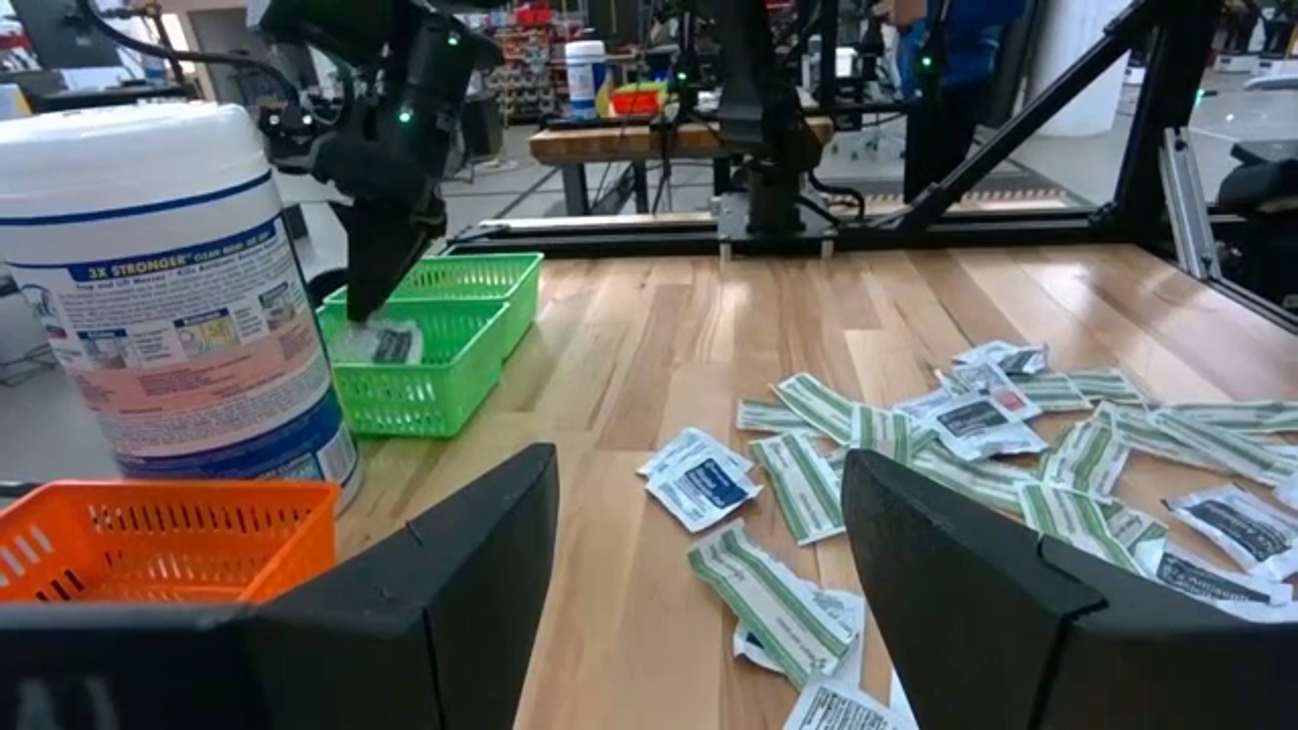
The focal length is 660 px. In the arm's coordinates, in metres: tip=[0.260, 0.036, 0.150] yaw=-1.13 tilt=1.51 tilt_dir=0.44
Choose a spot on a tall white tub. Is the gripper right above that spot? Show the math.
Tall white tub: at (163, 284)
Spot straight below the gripper: below the image
Error right in the image ≈ -0.217 m
Error up in the image ≈ 0.173 m
Image right, in the arm's axes = (cos(yaw), sin(yaw)) = (cos(-1.13), sin(-1.13)) = (0.427, -0.904)
Image up, in the arm's axes = (-sin(yaw), cos(yaw)) = (0.904, 0.427)
Move = error right · image right + error up · image up = -0.217 · (0.427, -0.904) + 0.173 · (0.904, 0.427) = (0.064, 0.270) m
Goal = tip + move = (0.260, 0.036) + (0.064, 0.270) = (0.324, 0.306) m
Distance to move = √(0.064² + 0.270²) = 0.277 m
Lined up (within 0.02 m)? 0.277 ≥ 0.02, so no
